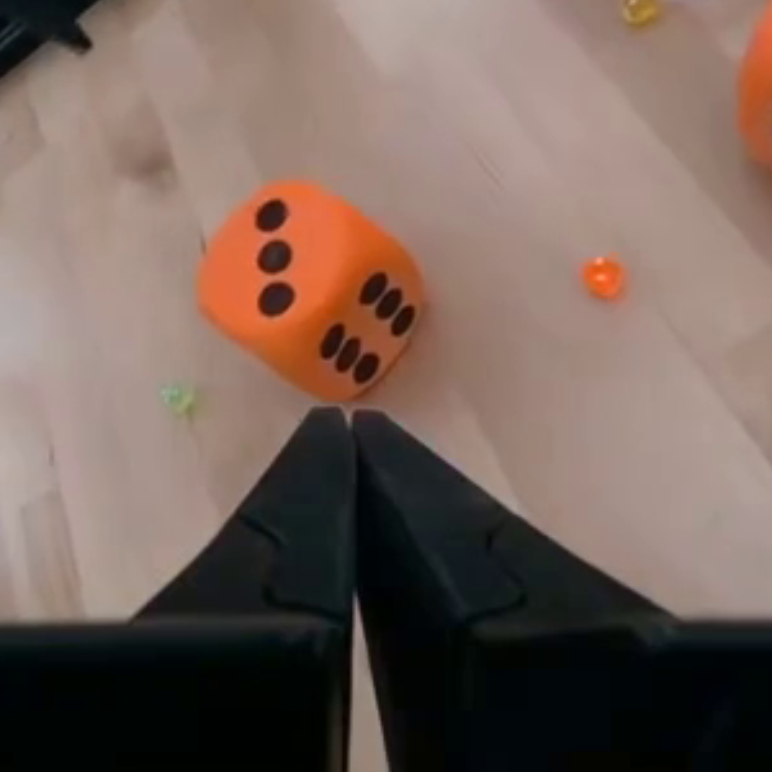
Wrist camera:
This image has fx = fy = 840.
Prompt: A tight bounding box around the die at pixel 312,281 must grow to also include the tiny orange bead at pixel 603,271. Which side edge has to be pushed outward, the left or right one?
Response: right

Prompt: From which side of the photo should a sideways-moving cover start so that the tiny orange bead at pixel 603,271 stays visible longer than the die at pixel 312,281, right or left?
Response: left

